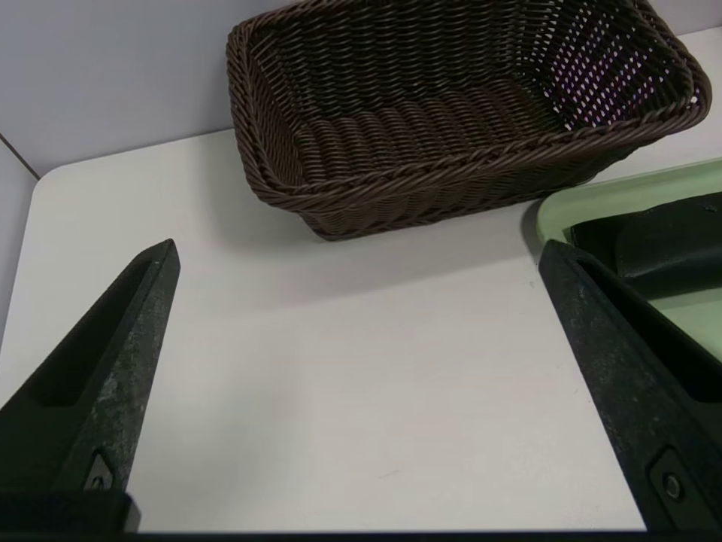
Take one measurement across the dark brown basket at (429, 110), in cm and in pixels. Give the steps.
Real size ≈ 29.9 cm
Edges: (235, 136), (689, 53)
Size in pixels = √((689 − 235)² + (136 − 53)²) = 462 px
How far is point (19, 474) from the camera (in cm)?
6.2
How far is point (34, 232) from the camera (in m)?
0.444
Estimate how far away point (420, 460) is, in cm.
30.1
